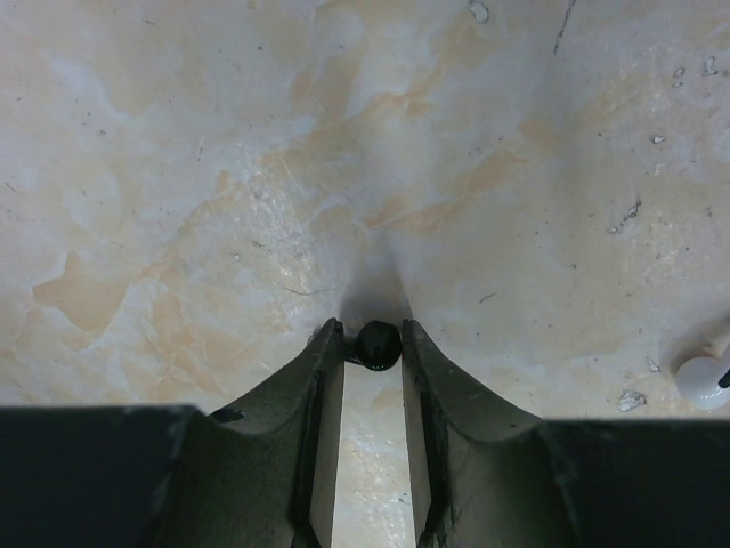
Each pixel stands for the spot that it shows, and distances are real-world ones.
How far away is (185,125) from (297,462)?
11.4 centimetres

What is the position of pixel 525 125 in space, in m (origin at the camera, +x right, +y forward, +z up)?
(0.042, 0.120, 0.041)

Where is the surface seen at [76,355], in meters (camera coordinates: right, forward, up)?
(-0.121, 0.182, -0.033)

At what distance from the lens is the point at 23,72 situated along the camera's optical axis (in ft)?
0.451

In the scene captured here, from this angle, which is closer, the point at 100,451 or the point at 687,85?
the point at 100,451

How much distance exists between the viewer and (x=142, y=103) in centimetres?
13.5

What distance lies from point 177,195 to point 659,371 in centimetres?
16.7

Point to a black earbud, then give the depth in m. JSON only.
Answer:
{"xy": [378, 344], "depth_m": 0.147}

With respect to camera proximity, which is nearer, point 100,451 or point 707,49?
point 100,451

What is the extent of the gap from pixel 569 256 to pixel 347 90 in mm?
81

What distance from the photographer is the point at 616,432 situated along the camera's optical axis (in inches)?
1.31

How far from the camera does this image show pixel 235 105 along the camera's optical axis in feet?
0.430

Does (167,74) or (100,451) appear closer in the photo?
(100,451)

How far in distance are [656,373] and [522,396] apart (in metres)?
0.043

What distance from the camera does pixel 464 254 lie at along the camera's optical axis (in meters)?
0.138

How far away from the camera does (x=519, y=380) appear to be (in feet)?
0.500

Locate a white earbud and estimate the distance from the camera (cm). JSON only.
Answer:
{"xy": [700, 381], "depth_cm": 13.1}

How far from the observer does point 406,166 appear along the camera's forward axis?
130 millimetres

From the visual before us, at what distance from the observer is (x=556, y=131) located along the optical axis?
120 millimetres
